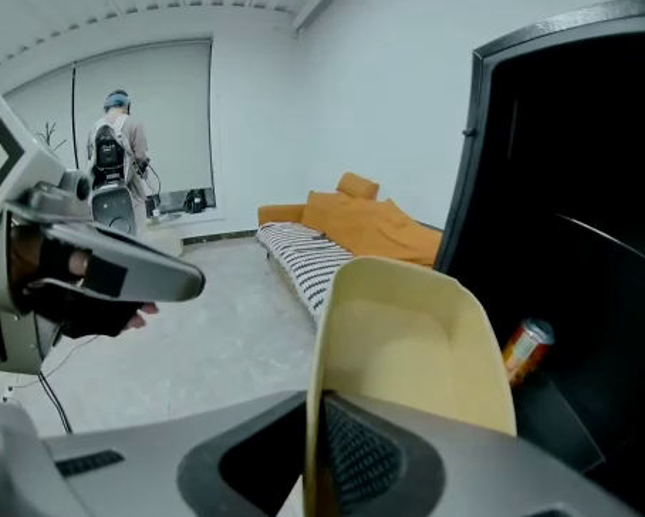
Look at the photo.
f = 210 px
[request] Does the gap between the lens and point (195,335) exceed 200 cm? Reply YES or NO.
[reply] NO
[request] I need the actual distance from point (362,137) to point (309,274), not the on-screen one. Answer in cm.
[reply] about 109.2 cm
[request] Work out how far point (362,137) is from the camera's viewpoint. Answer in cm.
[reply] about 146.0 cm
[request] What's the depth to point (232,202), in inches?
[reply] about 100.3 in
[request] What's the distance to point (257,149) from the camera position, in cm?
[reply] about 246.2 cm
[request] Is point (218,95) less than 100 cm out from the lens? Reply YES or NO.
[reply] NO
